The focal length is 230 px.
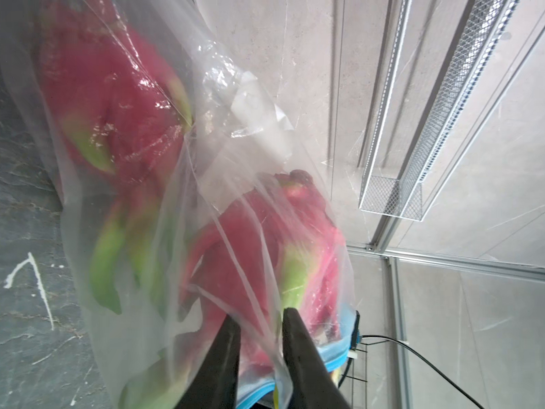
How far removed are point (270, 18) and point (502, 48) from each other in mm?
359

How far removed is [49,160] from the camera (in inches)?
6.91

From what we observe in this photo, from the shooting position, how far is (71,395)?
0.712 feet

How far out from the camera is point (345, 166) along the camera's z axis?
2.010ft

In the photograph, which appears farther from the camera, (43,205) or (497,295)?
(497,295)

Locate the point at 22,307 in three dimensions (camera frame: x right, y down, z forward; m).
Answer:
(-0.196, 0.076, 0.172)

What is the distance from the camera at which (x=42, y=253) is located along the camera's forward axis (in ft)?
0.59

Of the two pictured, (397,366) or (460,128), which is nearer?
(460,128)

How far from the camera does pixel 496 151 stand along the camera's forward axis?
488 millimetres

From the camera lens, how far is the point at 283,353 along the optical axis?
8.9 centimetres

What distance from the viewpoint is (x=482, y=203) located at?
615 mm

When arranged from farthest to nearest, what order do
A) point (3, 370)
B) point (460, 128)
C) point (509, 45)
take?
point (460, 128)
point (509, 45)
point (3, 370)

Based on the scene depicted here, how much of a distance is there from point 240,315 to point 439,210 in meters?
0.75

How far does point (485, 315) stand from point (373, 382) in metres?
0.42

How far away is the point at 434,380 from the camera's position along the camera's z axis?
2.404 feet

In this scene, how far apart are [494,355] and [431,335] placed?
0.16 m

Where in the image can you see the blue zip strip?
(335, 350)

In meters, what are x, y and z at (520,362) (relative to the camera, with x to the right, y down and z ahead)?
(0.723, 0.432, 0.725)
